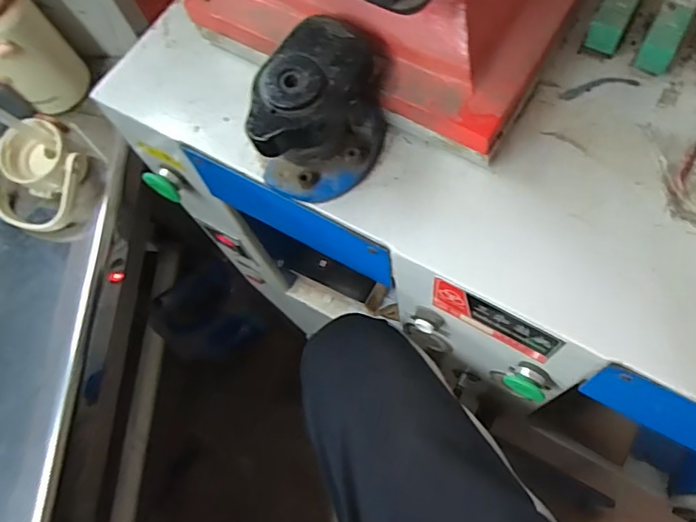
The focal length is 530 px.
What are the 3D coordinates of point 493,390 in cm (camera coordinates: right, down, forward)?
(20.0, 17.7, 68.9)

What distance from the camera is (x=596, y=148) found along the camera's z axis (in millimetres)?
421

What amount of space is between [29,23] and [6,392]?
0.390m

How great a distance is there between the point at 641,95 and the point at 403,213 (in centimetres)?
22.9

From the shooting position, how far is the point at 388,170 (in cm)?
44.0

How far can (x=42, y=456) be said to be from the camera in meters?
0.552

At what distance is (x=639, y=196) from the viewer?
401mm

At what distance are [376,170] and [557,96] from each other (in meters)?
0.167

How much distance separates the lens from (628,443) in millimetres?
657

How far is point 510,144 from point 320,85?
0.159 meters

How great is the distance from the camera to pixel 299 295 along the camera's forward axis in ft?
2.653

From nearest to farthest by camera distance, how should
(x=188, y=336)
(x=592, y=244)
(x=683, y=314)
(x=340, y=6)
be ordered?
(x=683, y=314) < (x=592, y=244) < (x=340, y=6) < (x=188, y=336)

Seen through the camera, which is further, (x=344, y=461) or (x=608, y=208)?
(x=344, y=461)

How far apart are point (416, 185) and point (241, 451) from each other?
0.935 m

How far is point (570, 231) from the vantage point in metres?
0.404

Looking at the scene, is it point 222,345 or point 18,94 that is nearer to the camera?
point 18,94

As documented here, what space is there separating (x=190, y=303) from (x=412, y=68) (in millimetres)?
839

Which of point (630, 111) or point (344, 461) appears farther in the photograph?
point (344, 461)

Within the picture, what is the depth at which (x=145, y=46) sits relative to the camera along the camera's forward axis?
515mm

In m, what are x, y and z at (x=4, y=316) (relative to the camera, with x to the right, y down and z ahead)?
(-0.373, 0.064, 0.620)

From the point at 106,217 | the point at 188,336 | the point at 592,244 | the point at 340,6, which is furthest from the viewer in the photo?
the point at 188,336

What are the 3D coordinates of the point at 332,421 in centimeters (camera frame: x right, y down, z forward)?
(-1.3, 15.6, 50.3)

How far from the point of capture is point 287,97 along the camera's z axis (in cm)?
39.1
